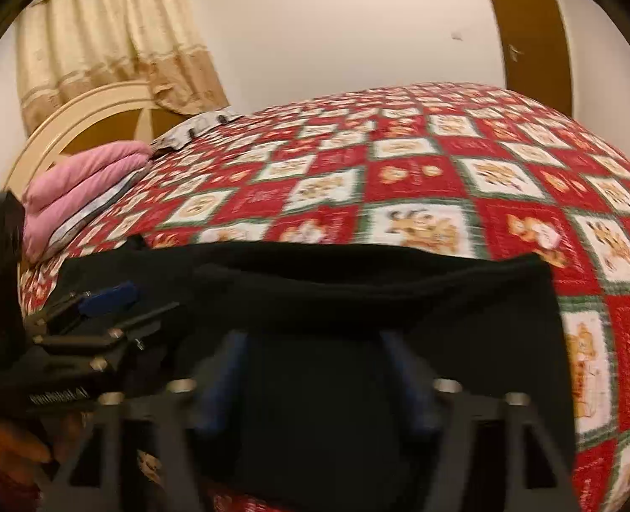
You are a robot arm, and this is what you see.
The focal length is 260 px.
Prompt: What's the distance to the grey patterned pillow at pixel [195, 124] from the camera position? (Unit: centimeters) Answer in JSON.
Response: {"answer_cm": 108.9}

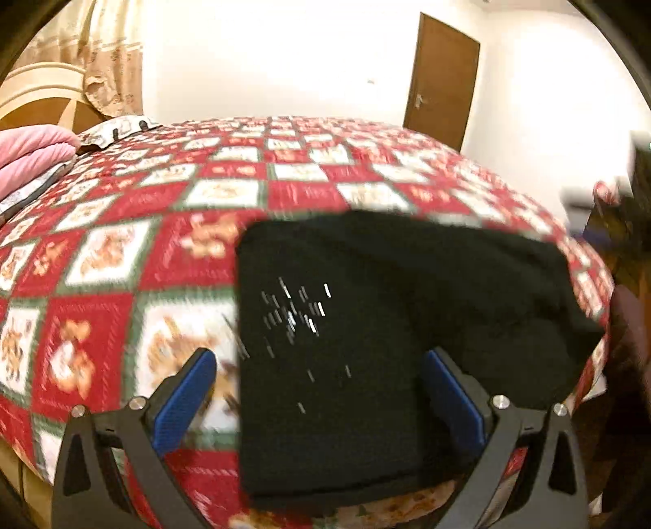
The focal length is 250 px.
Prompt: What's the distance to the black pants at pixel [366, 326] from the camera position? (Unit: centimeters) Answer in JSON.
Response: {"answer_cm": 11.6}

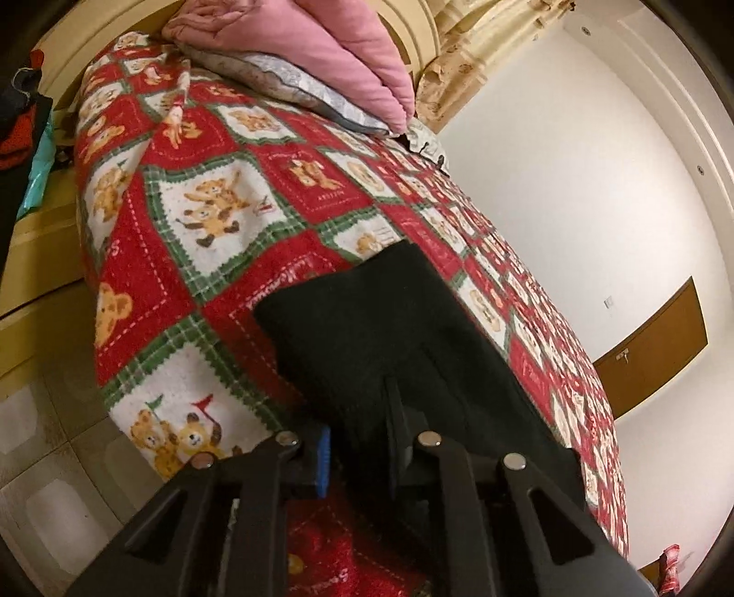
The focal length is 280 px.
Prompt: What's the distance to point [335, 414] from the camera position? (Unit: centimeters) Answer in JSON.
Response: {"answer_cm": 9.4}

